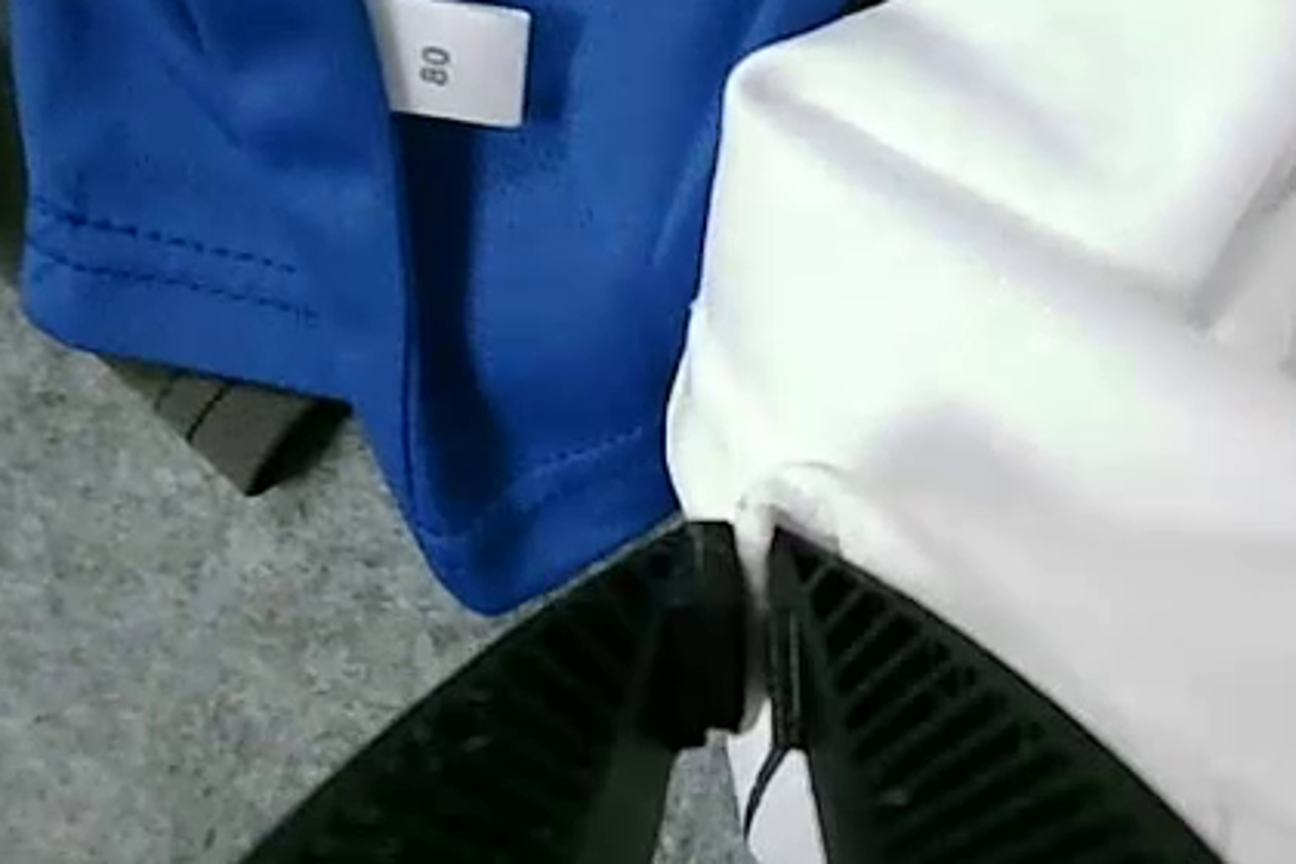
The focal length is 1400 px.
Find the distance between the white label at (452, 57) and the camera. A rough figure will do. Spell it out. Sixteen centimetres.
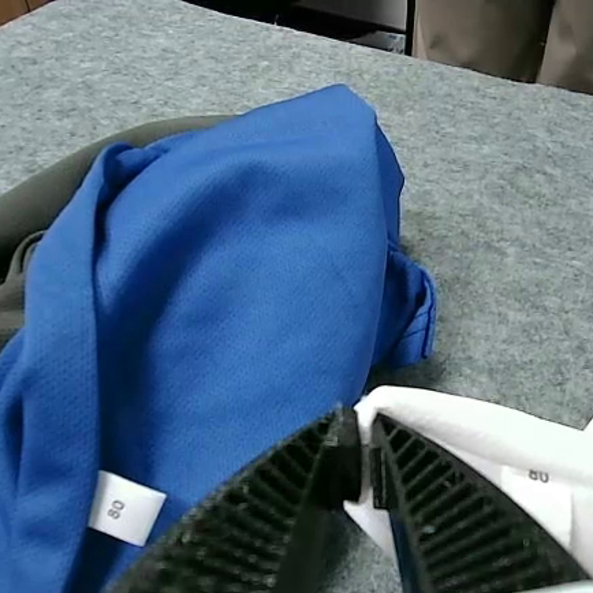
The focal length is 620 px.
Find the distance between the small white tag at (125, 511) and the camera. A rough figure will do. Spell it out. Sixteen centimetres.
